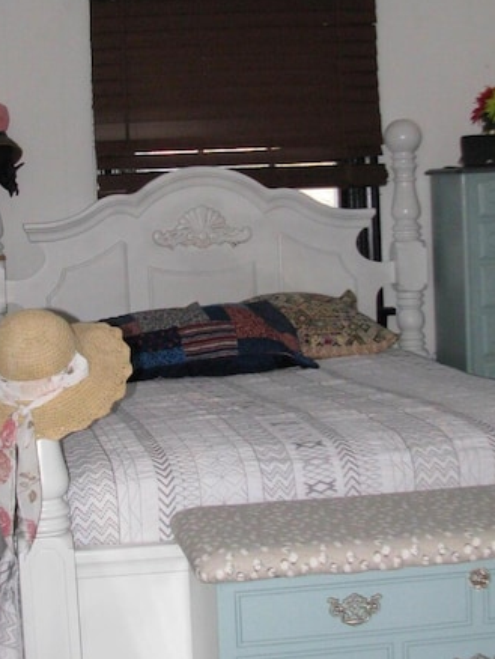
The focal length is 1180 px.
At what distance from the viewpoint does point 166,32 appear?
15.1 feet

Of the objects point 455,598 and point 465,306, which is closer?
point 455,598

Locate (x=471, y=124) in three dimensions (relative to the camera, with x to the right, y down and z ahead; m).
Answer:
(0.93, -0.85, 4.86)

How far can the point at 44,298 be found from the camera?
4.41 meters

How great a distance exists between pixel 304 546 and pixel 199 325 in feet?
5.98

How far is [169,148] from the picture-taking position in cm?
460

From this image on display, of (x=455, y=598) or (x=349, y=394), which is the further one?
(x=349, y=394)

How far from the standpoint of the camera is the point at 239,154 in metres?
4.67

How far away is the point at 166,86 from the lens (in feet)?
15.1

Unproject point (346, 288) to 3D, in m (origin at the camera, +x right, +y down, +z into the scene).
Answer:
(0.39, -0.16, 4.66)

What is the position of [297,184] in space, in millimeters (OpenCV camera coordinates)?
(200, -585, 4731)

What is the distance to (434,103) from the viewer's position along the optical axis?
4.84 meters

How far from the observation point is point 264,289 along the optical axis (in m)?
4.56

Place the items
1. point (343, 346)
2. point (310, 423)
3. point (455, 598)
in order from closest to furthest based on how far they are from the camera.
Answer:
point (455, 598)
point (310, 423)
point (343, 346)

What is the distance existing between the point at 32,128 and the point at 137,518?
2.42 metres

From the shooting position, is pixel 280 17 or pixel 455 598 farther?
pixel 280 17

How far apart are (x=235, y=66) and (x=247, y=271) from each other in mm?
832

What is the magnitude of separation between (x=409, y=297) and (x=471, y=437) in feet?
6.32

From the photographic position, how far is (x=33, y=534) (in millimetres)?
2443

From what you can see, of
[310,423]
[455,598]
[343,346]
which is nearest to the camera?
[455,598]

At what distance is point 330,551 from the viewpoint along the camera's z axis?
2.23 metres

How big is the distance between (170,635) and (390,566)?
0.58 metres

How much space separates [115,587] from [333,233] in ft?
7.77
